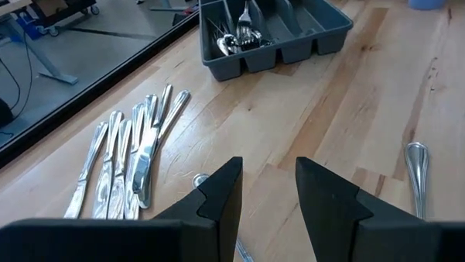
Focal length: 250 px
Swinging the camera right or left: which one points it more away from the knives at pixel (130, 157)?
right
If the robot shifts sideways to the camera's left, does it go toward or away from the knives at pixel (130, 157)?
toward
